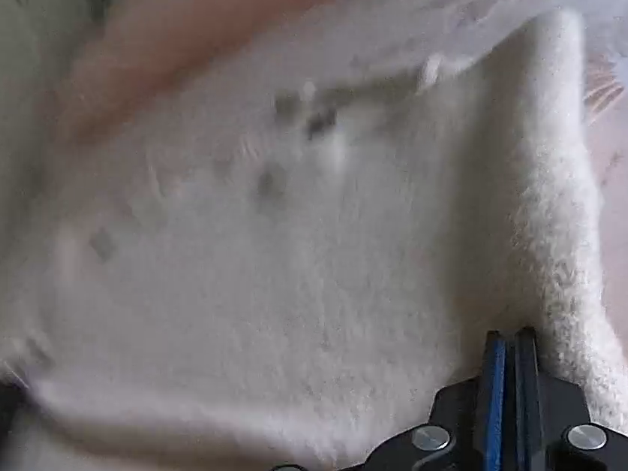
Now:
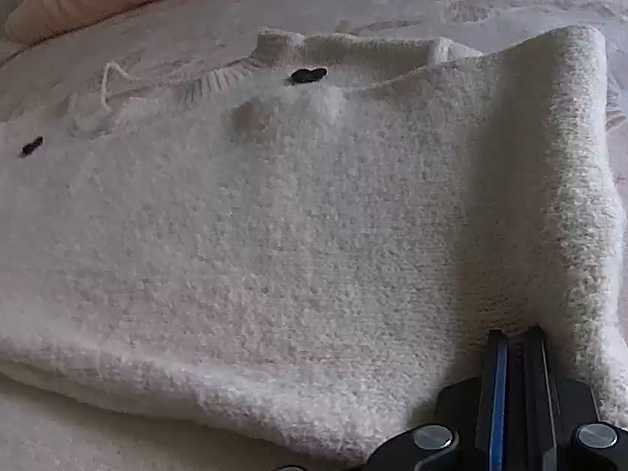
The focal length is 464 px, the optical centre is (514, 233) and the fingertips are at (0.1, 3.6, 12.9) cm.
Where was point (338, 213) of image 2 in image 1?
[343, 257]
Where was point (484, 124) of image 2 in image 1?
[464, 139]
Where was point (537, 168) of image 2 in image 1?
[505, 175]
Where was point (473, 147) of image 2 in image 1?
[455, 165]
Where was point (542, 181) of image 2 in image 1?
[510, 187]
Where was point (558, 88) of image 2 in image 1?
[524, 87]
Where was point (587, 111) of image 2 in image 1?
[553, 103]
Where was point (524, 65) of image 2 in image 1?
[499, 69]
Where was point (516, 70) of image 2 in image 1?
[493, 76]
